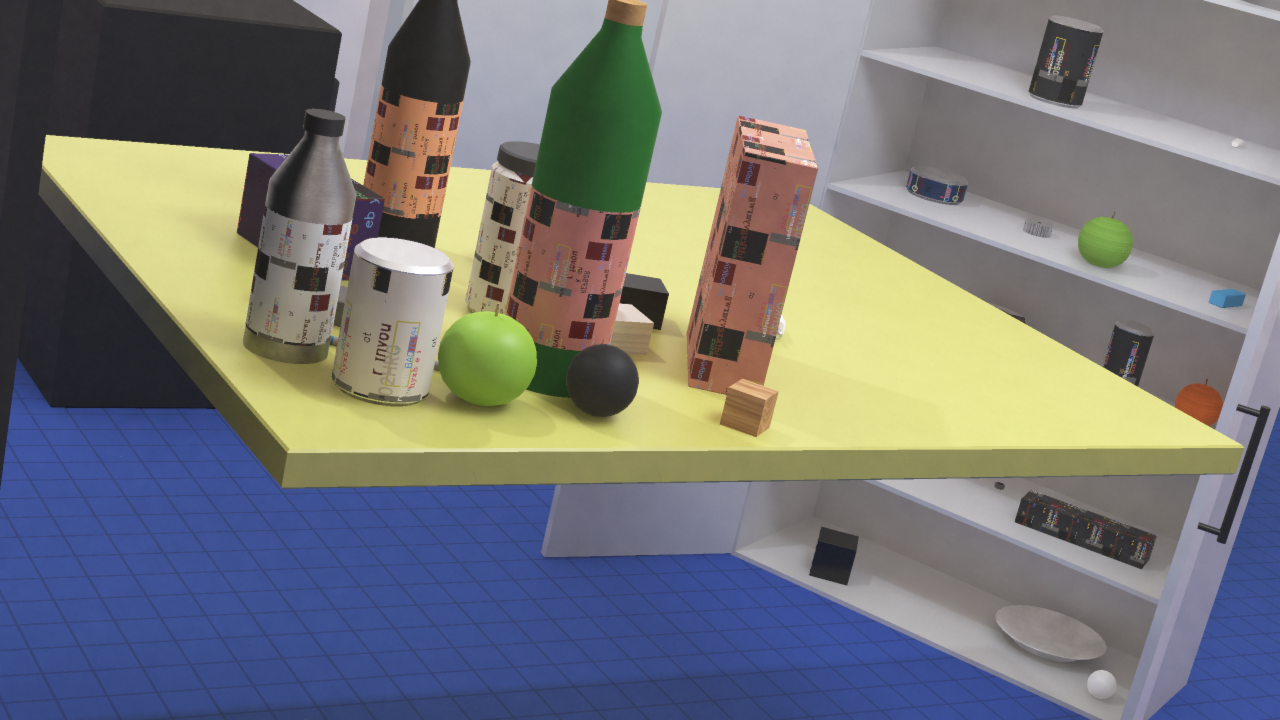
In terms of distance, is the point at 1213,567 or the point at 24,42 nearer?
the point at 24,42

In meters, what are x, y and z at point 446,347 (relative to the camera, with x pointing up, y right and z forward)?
(0.009, -0.146, 1.517)

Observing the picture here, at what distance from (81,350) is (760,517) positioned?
1.04 meters

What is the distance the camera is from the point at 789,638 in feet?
9.17

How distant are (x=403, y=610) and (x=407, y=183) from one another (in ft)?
3.04

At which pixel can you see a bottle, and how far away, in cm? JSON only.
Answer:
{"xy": [586, 197], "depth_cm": 154.6}

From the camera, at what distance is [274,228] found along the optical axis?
1510mm

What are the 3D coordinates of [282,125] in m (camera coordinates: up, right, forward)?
(0.350, -0.533, 3.006)

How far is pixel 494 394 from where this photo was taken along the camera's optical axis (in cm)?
151.4

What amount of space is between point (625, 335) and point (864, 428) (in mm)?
219

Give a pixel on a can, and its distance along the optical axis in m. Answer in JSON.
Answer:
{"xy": [392, 321], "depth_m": 1.470}

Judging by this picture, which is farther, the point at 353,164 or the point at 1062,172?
the point at 1062,172

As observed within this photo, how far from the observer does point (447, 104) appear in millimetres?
1825

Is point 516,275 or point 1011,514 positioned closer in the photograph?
point 516,275

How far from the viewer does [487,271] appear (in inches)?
68.08

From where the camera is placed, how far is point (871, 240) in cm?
234.5

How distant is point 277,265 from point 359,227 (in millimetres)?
243

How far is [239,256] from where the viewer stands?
176.3 cm

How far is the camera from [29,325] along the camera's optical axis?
3092 mm
